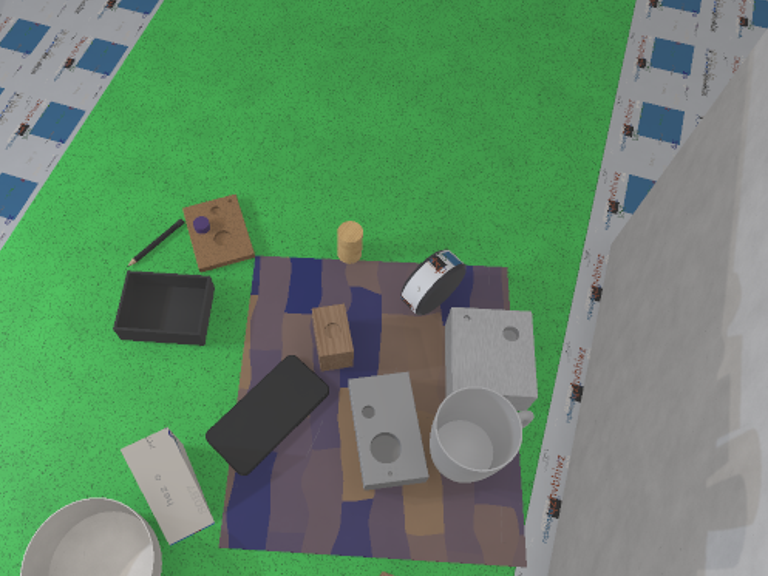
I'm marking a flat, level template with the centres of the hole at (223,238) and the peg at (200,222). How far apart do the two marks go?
3.4 centimeters
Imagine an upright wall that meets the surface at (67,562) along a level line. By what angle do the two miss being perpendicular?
0 deg
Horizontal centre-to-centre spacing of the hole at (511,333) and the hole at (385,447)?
19.9 centimeters
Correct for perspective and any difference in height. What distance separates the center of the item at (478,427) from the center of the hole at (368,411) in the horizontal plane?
11.6 centimeters
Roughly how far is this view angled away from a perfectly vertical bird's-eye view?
28 deg
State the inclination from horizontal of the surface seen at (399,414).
0 deg
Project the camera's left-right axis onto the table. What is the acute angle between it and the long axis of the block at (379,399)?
80 deg
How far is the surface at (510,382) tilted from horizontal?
0 deg
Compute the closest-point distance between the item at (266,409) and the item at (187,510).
2.7 centimeters
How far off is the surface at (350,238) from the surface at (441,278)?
13.3 centimeters
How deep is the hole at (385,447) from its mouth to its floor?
1.4 centimeters
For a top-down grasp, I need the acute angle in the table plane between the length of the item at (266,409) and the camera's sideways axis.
48 deg
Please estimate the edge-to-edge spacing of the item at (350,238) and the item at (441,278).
8.5 centimeters
